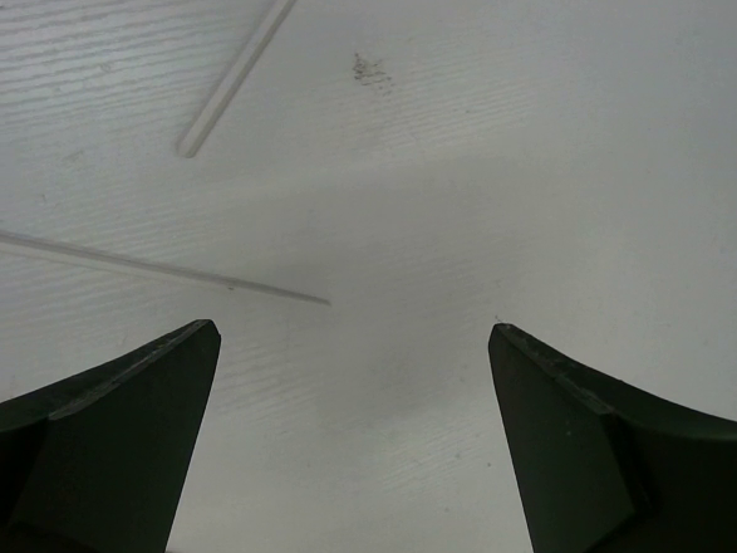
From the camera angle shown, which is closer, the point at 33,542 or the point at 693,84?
the point at 33,542

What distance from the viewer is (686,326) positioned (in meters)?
0.338

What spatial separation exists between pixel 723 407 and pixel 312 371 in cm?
32.8

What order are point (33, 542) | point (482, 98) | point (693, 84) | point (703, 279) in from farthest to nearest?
point (703, 279) → point (693, 84) → point (482, 98) → point (33, 542)

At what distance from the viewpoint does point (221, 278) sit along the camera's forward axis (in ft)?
0.770

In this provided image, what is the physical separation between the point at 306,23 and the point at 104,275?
14.4 centimetres

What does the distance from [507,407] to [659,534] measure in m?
0.068

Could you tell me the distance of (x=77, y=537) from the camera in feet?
0.266

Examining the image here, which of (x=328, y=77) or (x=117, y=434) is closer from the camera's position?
(x=117, y=434)

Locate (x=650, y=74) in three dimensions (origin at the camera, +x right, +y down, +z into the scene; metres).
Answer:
(0.162, -0.116, 0.278)

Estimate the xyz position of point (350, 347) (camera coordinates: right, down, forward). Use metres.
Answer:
(-0.009, 0.038, 0.265)

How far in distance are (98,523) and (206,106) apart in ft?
0.574

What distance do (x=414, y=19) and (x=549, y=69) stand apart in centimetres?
8.0

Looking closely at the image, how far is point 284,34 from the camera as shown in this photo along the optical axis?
216mm

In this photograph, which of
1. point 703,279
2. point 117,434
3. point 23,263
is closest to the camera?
point 117,434

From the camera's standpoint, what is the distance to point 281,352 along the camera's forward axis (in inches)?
9.98

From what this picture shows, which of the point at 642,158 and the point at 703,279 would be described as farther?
the point at 703,279

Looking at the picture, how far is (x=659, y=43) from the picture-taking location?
0.275 metres

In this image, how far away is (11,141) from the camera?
0.642 ft

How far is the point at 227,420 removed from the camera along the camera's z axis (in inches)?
10.00

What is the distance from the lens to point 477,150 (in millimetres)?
258

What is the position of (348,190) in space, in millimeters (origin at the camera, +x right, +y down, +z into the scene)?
(-10, -42, 242)

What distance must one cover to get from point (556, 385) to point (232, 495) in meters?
0.224
